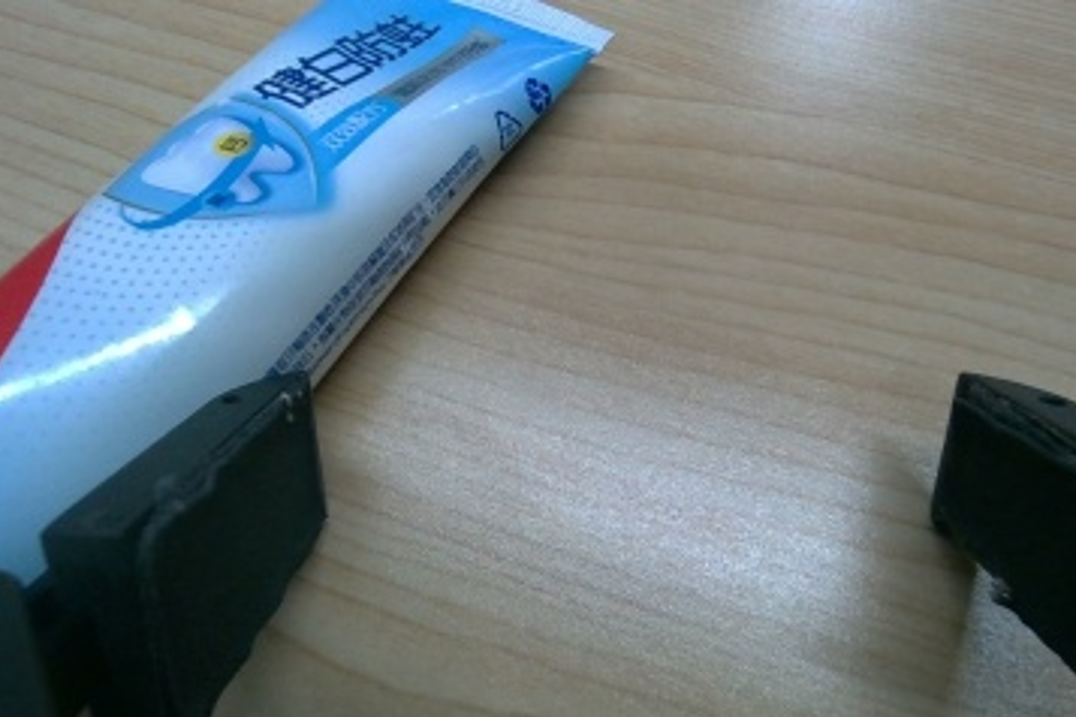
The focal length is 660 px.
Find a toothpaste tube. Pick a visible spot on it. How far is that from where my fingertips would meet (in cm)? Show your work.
Where the fingertips would meet: at (620, 399), depth ≈ 11.2 cm
Toothpaste tube: at (215, 272), depth ≈ 8.7 cm
Forward = object depth - fingertip depth = 8.7 - 11.2 = -2.5 cm
Right of the fingertips ≈ -5.6 cm
Down from the fingertips ≈ -1.8 cm
Straight-line distance = sqrt(forward^2 + right^2 + down^2) = sqrt((-2.5)^2 + (-5.6)^2 + (-1.8)^2) = 6.4 cm
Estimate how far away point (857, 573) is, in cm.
9.6
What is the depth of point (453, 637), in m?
0.092
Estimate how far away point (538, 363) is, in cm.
11.1
